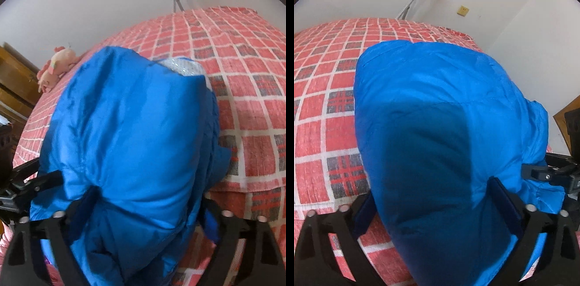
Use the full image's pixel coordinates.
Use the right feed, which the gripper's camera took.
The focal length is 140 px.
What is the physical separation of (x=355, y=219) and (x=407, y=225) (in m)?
0.034

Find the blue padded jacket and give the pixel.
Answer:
(437, 123)

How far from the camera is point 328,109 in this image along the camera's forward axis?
0.420 ft

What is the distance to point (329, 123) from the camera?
122 millimetres

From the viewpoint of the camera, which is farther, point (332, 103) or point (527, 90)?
point (527, 90)

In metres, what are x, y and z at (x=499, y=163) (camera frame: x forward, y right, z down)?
(0.116, 0.059, 0.018)

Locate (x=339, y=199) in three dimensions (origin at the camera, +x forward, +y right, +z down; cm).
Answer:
(9.5, -9.3, 5.3)

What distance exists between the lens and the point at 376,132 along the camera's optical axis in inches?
3.69

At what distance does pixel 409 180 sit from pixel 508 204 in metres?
0.068

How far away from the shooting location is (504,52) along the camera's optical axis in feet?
3.375

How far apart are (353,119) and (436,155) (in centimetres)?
11.5

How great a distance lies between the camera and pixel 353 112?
14.3 cm

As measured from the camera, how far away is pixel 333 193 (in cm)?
9.5

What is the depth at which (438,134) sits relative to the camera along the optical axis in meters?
0.097

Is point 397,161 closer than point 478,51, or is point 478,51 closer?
point 397,161

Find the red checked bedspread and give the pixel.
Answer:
(305, 110)

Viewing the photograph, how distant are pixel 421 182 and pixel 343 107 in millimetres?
143

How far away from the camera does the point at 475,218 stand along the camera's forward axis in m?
0.092

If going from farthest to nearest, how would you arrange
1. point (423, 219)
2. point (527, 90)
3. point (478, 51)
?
point (527, 90), point (478, 51), point (423, 219)
